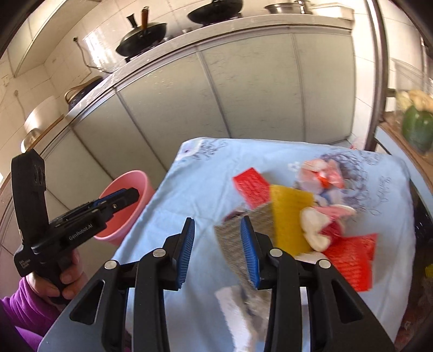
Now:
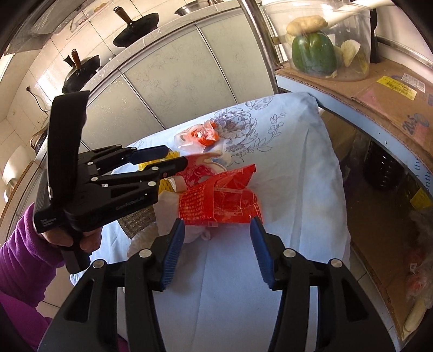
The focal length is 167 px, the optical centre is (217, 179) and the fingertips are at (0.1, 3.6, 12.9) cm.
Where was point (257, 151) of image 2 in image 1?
[369, 212]
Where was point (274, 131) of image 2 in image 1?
[381, 195]
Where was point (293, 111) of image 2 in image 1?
[396, 179]
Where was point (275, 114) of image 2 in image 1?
[382, 176]
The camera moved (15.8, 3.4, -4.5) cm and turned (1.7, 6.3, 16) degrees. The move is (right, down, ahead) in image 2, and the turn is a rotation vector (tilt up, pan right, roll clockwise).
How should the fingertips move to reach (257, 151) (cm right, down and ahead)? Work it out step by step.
In image 1: (369, 212)
Lens distortion: too large to triangulate
Depth by eye: about 24.0 cm
Right of the camera: about 6.0 cm
Down from the camera: about -4.3 cm
From the fingertips = (right, down, depth) - fingertips = (6.0, -4.3, 24.0) - (0.1, 3.6, 12.9) = (5.9, -7.9, 11.1) cm
Would closing now pinch that exact spot? no
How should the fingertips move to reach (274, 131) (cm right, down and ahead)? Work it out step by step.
In image 1: (381, 195)
Lens distortion: too large to triangulate
Depth by eye: about 24.3 cm
Right of the camera: about 9.0 cm
Down from the camera: about -7.6 cm
From the fingertips = (right, down, depth) - fingertips = (9.0, -7.6, 24.3) - (0.1, 3.6, 12.9) = (8.9, -11.2, 11.4) cm
Would closing now pinch that exact spot? no
